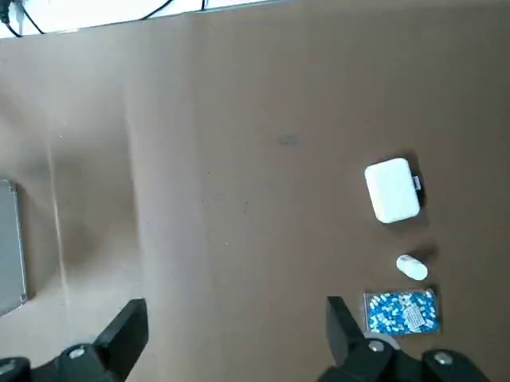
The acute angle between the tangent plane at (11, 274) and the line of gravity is 2 deg.
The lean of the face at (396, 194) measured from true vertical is 89 deg.
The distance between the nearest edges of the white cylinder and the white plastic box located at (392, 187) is 7cm.
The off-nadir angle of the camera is 3 deg.
